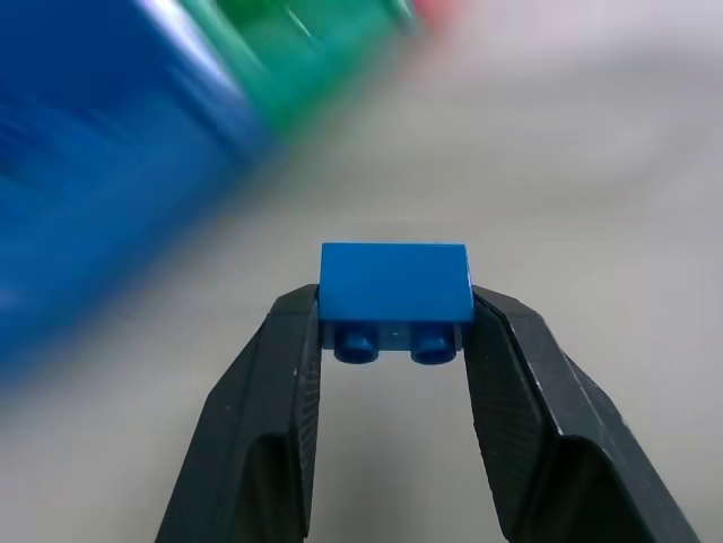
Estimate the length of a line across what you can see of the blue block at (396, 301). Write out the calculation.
Physical size ≈ 2.3 cm
Opposite edges: (396, 243), (396, 350)
Apparent size = 350 - 243 = 107 px
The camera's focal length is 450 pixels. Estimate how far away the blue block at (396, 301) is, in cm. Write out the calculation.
Depth = focal length · physical size / apparent size = 450 · 2.3 / 107 = 9.7 cm
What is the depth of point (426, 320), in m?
0.089
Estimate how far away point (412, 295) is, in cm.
9.1
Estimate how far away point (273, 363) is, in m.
0.069
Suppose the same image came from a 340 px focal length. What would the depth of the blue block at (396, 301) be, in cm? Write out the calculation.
Depth = focal length · physical size / apparent size = 340 · 2.3 / 107 = 7.3 cm
